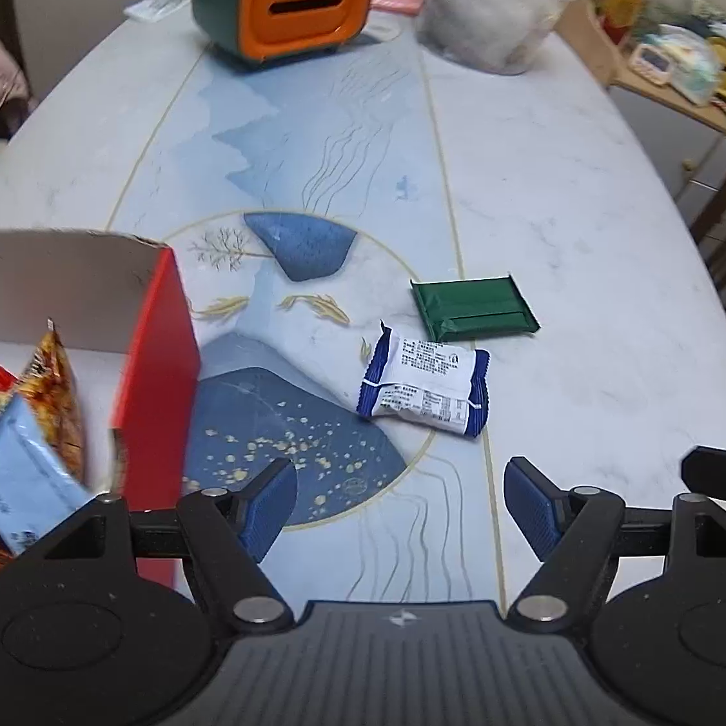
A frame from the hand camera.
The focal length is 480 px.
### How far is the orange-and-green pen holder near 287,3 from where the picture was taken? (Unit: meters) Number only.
0.432

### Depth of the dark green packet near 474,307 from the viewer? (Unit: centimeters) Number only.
34.9

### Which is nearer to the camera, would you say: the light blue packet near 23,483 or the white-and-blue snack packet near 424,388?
light blue packet

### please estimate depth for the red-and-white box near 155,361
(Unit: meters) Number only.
0.197

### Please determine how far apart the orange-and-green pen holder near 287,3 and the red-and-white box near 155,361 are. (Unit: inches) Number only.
18.3

